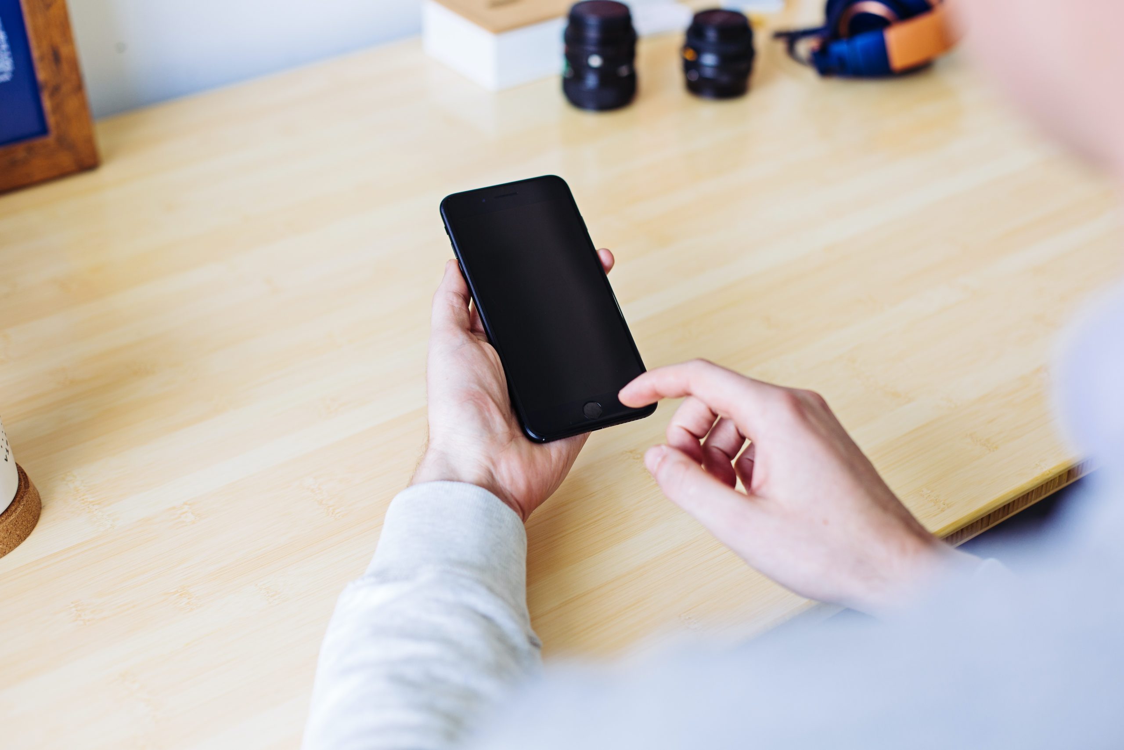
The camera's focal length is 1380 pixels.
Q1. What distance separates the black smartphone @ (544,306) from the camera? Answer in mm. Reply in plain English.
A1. The black smartphone @ (544,306) has a depth from the camera of 698 millimeters.

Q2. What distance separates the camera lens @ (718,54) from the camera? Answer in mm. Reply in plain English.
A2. The camera lens @ (718,54) has a depth from the camera of 963 millimeters.

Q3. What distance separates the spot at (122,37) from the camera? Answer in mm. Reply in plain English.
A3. The spot at (122,37) has a depth from the camera of 943 millimeters.

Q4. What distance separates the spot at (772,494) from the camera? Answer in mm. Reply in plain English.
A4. The spot at (772,494) has a depth from the camera of 585 millimeters.

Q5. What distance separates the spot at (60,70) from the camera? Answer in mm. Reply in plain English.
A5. The spot at (60,70) has a depth from the camera of 843 millimeters.

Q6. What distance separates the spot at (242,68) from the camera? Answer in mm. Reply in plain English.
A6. The spot at (242,68) has a depth from the camera of 1011 millimeters.

